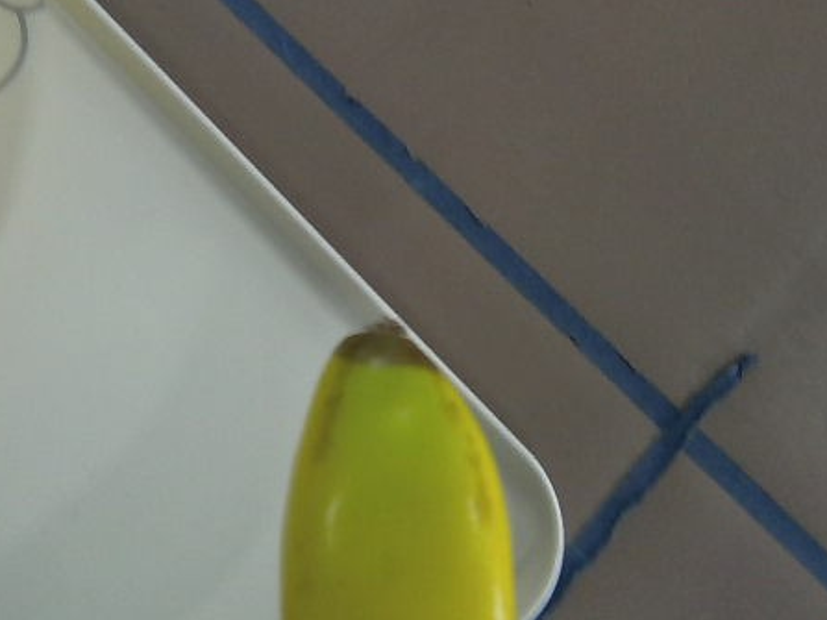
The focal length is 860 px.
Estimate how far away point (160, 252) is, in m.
0.30
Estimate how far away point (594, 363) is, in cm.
30.9
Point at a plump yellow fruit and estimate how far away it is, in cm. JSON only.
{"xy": [400, 615], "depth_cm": 11.4}
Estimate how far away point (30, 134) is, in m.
0.30
